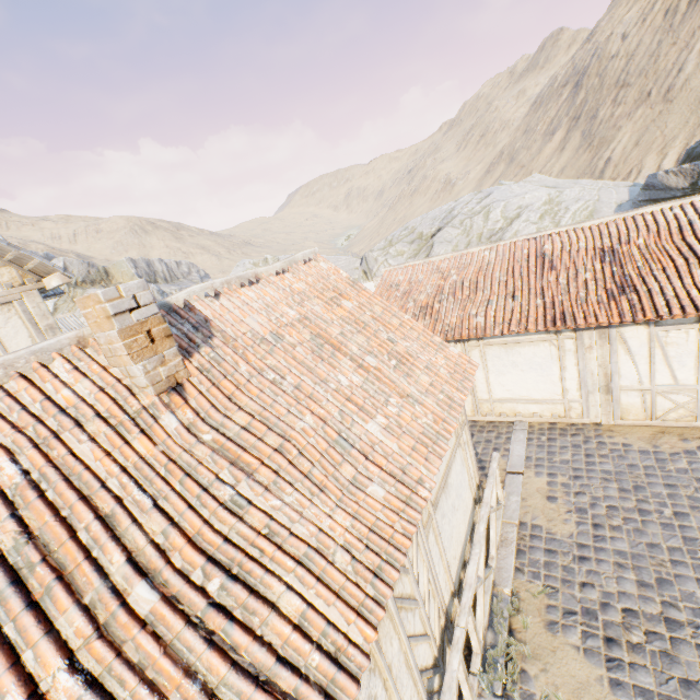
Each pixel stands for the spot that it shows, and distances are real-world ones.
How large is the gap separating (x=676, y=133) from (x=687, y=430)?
35664 mm

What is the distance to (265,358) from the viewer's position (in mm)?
4898

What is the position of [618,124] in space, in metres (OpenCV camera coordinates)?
(27.71, -23.31, 36.12)

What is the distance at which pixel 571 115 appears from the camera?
149ft

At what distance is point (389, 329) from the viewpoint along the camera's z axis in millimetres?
6691

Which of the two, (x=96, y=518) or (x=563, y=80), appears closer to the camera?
(x=96, y=518)

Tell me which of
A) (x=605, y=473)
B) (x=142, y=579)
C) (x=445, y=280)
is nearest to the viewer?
(x=142, y=579)

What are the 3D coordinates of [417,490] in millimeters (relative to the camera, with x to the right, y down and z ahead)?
(835, 1744, 4344)

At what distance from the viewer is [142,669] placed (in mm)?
2359

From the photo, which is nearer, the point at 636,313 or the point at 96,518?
the point at 96,518

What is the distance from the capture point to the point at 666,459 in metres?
7.32

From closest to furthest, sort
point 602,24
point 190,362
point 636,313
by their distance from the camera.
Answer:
point 190,362, point 636,313, point 602,24

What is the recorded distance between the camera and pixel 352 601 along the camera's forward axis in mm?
3164

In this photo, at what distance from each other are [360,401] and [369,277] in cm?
1924

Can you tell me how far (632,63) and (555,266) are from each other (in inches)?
1939

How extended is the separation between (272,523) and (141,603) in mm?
1113

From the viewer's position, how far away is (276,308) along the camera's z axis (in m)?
5.75

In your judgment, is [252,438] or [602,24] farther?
[602,24]

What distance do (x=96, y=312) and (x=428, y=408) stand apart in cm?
452

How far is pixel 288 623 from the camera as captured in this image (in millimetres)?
2840

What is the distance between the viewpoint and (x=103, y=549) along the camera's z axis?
107 inches

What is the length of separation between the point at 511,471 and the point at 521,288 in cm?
455

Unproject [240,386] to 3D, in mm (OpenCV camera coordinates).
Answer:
(-1375, 458, 4379)
